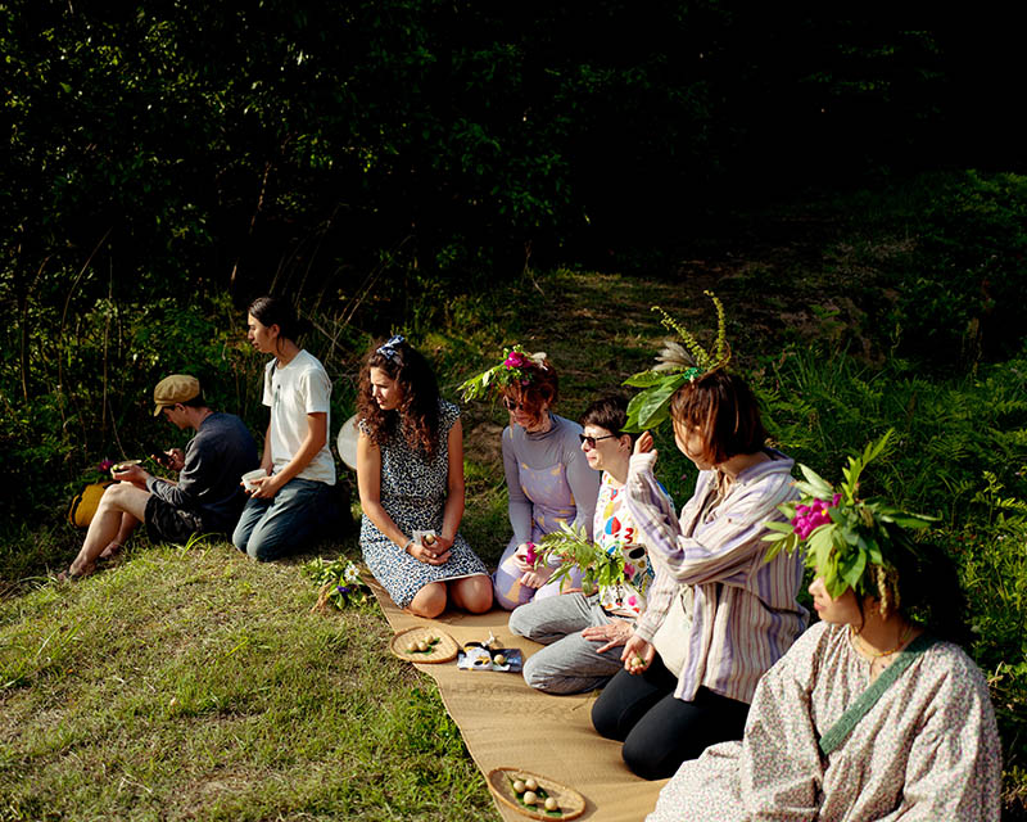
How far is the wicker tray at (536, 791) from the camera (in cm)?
315.6
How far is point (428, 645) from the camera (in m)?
4.29
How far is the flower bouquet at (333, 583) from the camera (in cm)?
482.0
